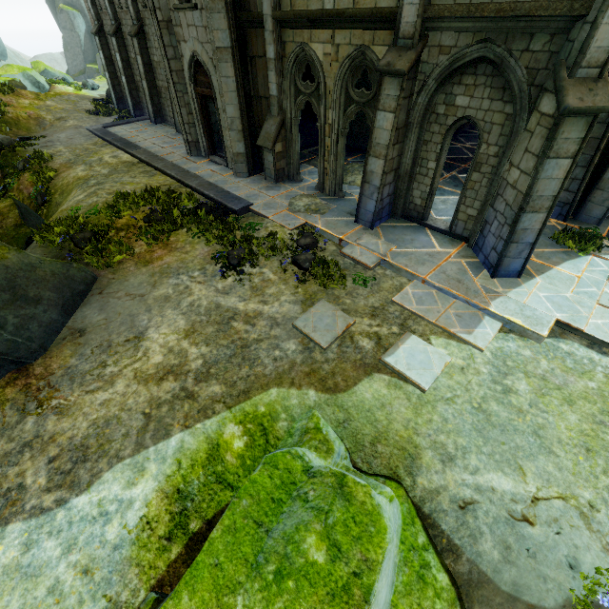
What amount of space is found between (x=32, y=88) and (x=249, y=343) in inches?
1404

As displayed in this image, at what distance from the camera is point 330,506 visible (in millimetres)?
3457

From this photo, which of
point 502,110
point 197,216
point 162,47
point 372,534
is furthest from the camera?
point 162,47

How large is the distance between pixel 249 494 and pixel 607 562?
4768 mm

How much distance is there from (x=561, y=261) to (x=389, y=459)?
7303mm

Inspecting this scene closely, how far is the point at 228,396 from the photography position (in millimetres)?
5848

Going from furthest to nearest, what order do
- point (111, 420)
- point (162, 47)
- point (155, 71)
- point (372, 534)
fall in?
point (155, 71), point (162, 47), point (111, 420), point (372, 534)

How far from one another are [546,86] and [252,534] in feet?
29.3

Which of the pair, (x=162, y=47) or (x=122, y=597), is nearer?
(x=122, y=597)

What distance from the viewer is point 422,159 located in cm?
852

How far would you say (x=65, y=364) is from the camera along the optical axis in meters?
6.42

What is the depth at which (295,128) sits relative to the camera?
11062 mm

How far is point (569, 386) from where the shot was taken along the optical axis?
5621 millimetres

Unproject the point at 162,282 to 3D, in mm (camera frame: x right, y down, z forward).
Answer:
(-3913, -615, 8375)

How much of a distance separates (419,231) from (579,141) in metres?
3.99

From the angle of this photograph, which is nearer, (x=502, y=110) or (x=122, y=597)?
(x=122, y=597)

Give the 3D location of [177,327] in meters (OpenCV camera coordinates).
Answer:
(-2.98, 0.55, 7.14)

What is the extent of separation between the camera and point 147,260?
9.02m

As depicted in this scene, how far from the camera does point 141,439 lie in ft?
17.3

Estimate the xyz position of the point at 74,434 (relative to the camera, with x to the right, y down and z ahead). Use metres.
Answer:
(-4.03, 2.28, 5.34)

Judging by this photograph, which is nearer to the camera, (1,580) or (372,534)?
(372,534)

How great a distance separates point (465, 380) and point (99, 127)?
76.7ft

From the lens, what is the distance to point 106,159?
597 inches
